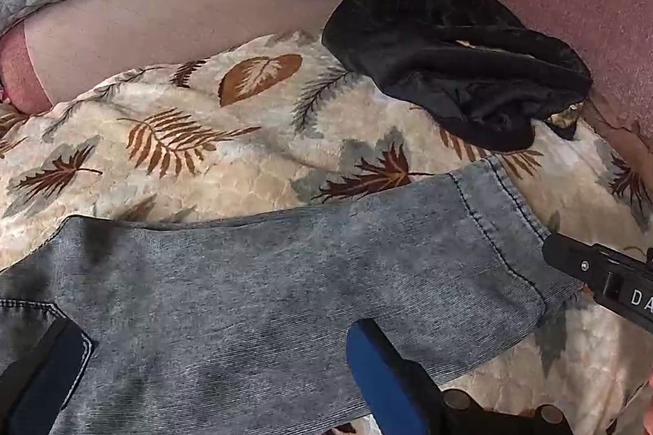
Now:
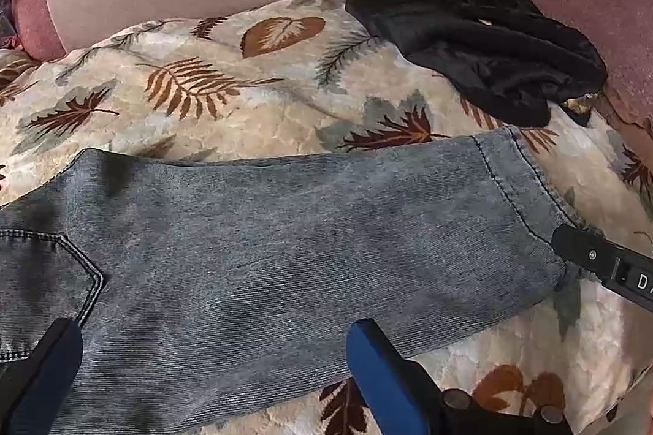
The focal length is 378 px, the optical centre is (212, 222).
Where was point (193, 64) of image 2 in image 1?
[172, 116]
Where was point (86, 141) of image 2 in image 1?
[72, 203]
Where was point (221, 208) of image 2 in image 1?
[199, 271]
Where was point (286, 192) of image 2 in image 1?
[260, 252]
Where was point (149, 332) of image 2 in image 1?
[135, 396]
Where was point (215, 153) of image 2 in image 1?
[194, 212]
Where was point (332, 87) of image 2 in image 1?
[309, 132]
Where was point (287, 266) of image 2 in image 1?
[260, 329]
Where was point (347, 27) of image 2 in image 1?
[324, 63]
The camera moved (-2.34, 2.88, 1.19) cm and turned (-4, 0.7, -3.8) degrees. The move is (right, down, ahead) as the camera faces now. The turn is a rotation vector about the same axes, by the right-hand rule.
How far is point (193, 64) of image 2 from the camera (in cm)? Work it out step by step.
Match in image 1: (172, 116)
Lens distortion: too large to triangulate
Depth by eye ≈ 45.9 cm
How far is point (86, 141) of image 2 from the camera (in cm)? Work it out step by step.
Match in image 1: (72, 203)
Lens distortion: too large to triangulate
Depth by eye ≈ 39.6 cm
